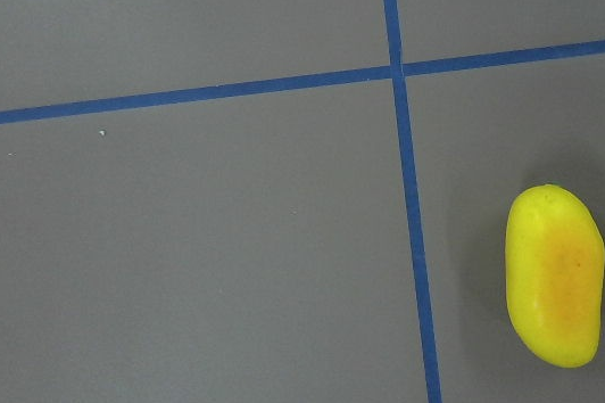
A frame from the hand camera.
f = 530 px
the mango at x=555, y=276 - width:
2.4 inches
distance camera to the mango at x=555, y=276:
12.8 inches
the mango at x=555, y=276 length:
4.5 inches
